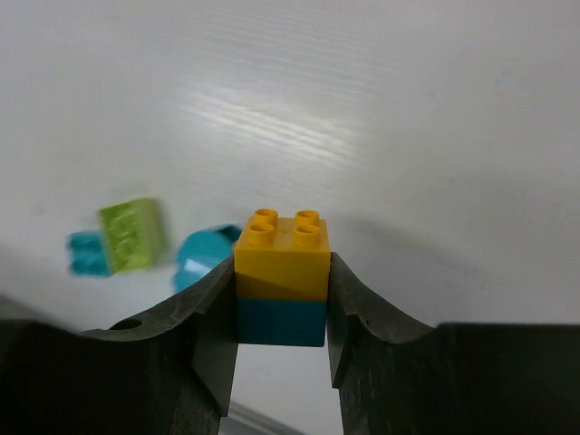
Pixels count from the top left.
the yellow brick near [281, 253] width (cm): 3.1
the yellow brick near [281, 253] depth (cm): 11.5
measured depth of the blue brick near [266, 322] (cm): 12.3
